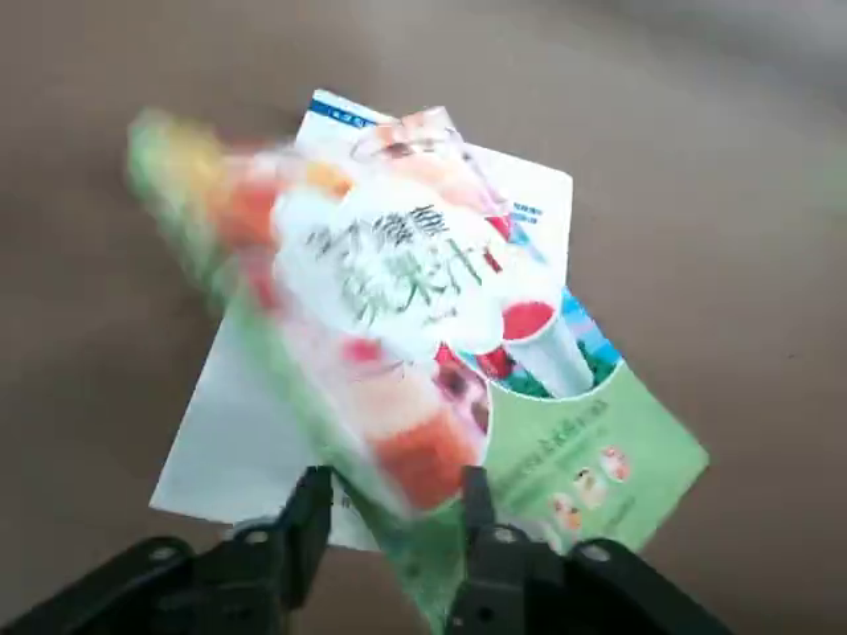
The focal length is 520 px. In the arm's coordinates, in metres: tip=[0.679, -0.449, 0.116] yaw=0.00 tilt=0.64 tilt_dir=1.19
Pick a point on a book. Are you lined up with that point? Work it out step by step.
Book: at (424, 465)
Going straight down, the gripper lands at: (374, 509)
Error right in the picture ≈ 0.021 m
Error up in the picture ≈ 0.019 m
Picture right, in the arm's axes = (cos(yaw), sin(yaw)) = (cos(0.00), sin(0.00)) = (1.000, 0.000)
Picture up, in the arm's axes = (-sin(yaw), cos(yaw)) = (0.000, 1.000)
Move = error right * picture right + error up * picture up = 0.021 * (1.000, 0.000) + 0.019 * (0.000, 1.000) = (0.021, 0.019) m
Goal = tip + move = (0.679, -0.449) + (0.021, 0.019) = (0.700, -0.430) m
Length of the move = sqrt(0.021^2 + 0.019^2) = 0.028 m
Lined up (within 0.02 m)? 0.028 >= 0.02, so no
